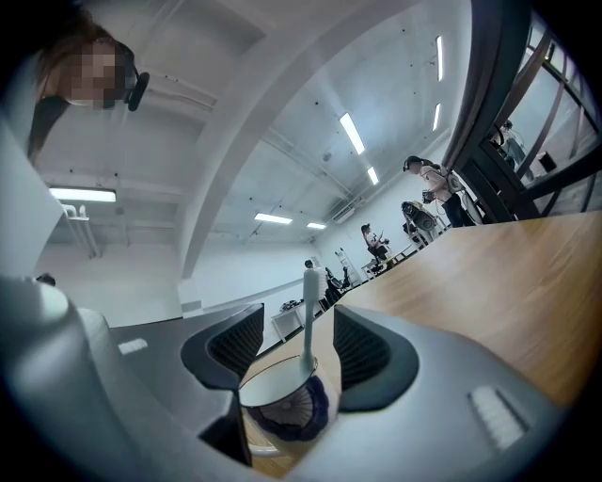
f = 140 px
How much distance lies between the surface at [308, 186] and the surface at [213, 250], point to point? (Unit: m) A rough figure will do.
2.8 meters.

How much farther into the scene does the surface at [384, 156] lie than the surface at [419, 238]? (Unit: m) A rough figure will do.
1.4 meters.

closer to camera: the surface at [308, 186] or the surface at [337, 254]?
The surface at [308, 186].

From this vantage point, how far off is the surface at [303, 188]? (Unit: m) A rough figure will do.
3.5 meters.

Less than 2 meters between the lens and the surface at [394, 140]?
No.

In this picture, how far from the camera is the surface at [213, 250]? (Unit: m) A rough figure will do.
2.9 meters.

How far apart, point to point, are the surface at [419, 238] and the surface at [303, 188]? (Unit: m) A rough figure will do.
2.9 meters.

